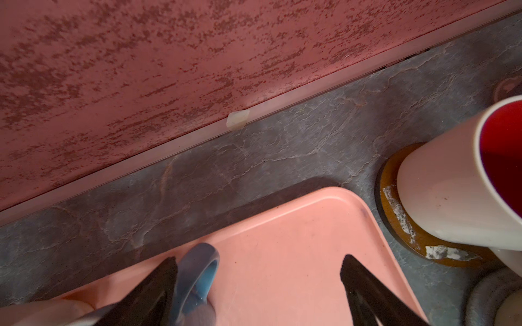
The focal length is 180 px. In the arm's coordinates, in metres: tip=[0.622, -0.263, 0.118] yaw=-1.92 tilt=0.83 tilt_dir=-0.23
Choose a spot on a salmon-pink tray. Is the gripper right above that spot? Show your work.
Salmon-pink tray: at (278, 284)
Where the gripper would land: (269, 252)
Offset right in the picture ≈ 0.008 m
Offset up in the picture ≈ -0.027 m
Picture right, in the arm's axes = (cos(yaw), sin(yaw)) = (cos(-1.92), sin(-1.92)) = (-0.342, -0.940)
Picture up, in the arm's axes = (-sin(yaw), cos(yaw)) = (0.940, -0.342)
Move = offset right × picture right + offset up × picture up = 0.008 × (-0.342, -0.940) + (-0.027) × (0.940, -0.342) = (-0.028, 0.002) m
New position = tip + move = (0.622, -0.263) + (-0.028, 0.002) = (0.594, -0.261) m
Distance to move = √((-0.028)² + 0.002²) = 0.028 m
Lined up (within 0.02 m)? 0.028 ≥ 0.02, so no
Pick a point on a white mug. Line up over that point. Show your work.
White mug: at (459, 178)
Where the gripper would land: (269, 252)
Offset right in the picture ≈ 0.122 m
Offset up in the picture ≈ 0.043 m
Picture right, in the arm's axes = (cos(yaw), sin(yaw)) = (cos(-1.92), sin(-1.92)) = (-0.342, -0.940)
Picture up, in the arm's axes = (-sin(yaw), cos(yaw)) = (0.940, -0.342)
Move = offset right × picture right + offset up × picture up = 0.122 × (-0.342, -0.940) + 0.043 × (0.940, -0.342) = (-0.001, -0.129) m
New position = tip + move = (0.622, -0.263) + (-0.001, -0.129) = (0.621, -0.392) m
Distance to move = √((-0.001)² + (-0.129)²) = 0.129 m
Already lined up (within 0.02 m)? 0.129 ≥ 0.02, so no
